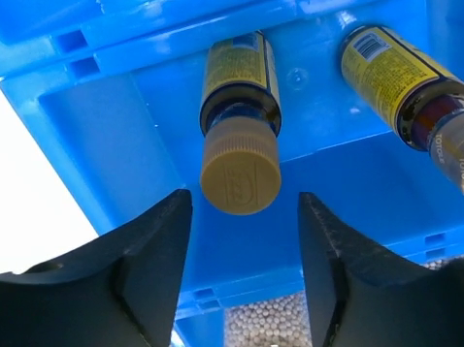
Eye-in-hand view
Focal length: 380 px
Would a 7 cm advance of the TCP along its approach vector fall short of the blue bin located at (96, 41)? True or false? false
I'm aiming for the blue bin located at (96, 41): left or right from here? left
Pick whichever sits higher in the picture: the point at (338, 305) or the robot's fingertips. the robot's fingertips
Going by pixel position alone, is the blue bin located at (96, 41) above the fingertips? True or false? true
